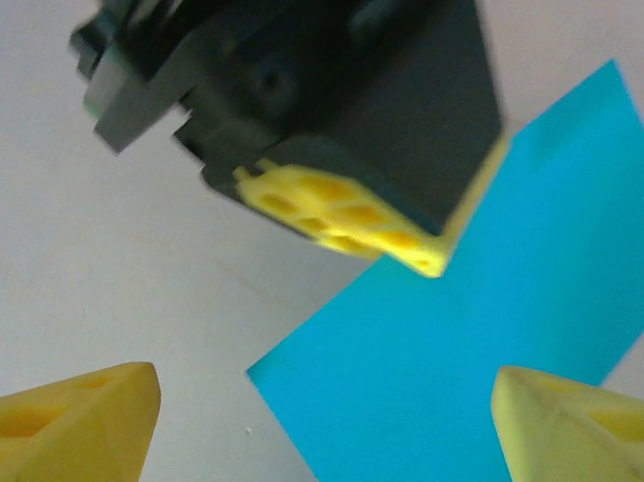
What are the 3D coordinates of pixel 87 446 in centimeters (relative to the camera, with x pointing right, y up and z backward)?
(-3.9, -3.5, -6.8)

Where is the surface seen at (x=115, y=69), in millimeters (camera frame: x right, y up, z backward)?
(-38, 32, -75)

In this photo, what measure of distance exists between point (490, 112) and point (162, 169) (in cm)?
16.1

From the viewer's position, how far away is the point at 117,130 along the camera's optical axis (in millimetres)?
96

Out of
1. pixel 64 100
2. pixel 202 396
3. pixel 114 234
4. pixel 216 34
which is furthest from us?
pixel 64 100

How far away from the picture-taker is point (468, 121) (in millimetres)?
85

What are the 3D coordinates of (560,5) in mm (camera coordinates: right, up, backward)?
(158, 156, -266)

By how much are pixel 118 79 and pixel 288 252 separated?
0.367ft

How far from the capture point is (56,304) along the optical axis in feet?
0.550

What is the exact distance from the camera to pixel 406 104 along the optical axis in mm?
73

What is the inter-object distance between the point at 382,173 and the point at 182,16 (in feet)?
0.142

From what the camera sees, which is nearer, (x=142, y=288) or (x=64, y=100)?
(x=142, y=288)

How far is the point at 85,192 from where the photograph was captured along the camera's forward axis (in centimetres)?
19.3

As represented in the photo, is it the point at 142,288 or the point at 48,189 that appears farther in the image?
the point at 48,189

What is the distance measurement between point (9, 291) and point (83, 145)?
0.261ft

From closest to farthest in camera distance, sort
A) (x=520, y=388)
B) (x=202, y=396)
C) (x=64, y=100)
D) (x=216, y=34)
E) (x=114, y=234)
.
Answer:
(x=216, y=34) < (x=520, y=388) < (x=202, y=396) < (x=114, y=234) < (x=64, y=100)

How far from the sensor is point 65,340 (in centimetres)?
16.1

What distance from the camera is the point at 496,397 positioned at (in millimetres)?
94

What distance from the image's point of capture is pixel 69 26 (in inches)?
9.87

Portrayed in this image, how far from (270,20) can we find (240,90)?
1.2 centimetres

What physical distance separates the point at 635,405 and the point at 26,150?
256mm

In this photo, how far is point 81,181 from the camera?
0.644ft

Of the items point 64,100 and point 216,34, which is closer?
point 216,34
